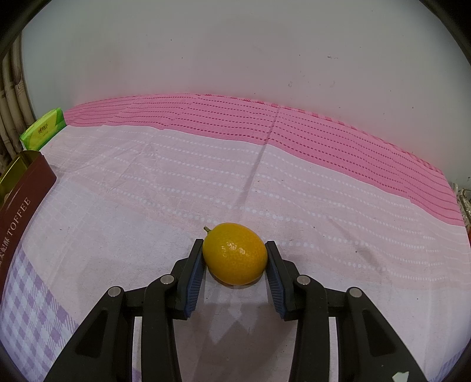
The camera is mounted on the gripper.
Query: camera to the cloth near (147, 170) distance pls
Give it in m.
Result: 0.17
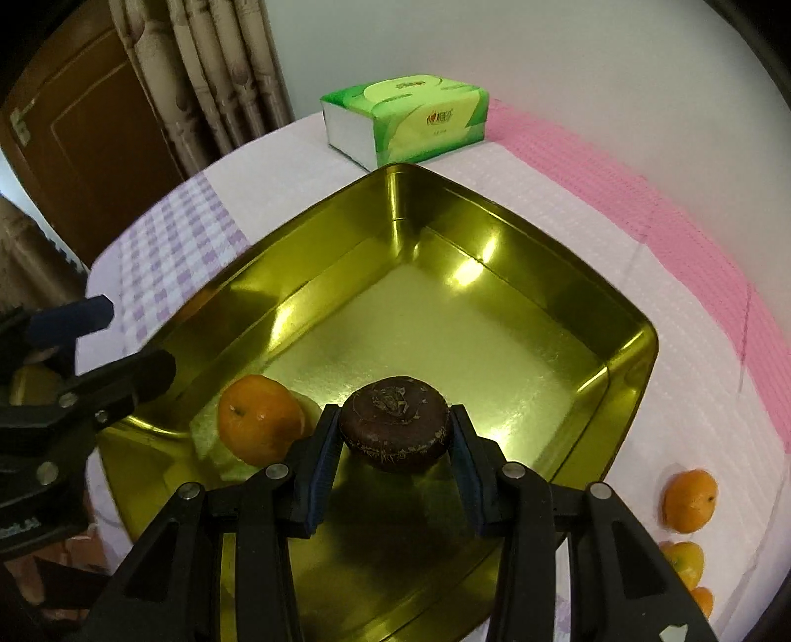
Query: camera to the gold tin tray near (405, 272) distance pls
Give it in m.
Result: 0.18
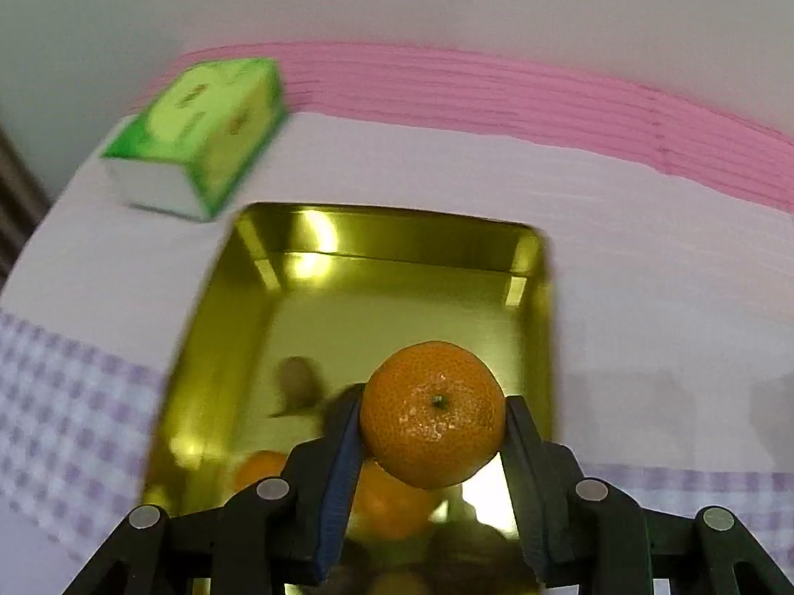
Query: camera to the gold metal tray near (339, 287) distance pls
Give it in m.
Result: 0.26
